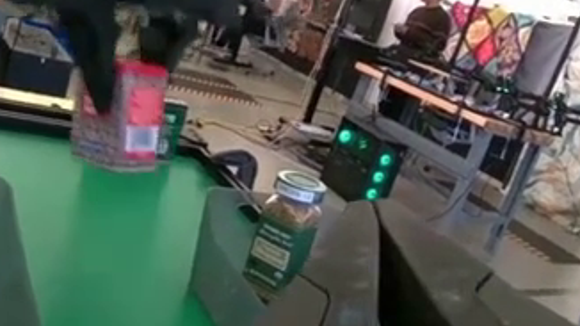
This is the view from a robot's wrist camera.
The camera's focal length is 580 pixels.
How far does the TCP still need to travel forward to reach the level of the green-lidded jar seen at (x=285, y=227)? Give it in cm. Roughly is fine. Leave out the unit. 34
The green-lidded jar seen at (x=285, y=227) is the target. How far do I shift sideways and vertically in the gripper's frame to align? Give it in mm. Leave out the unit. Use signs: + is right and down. [-31, 192]
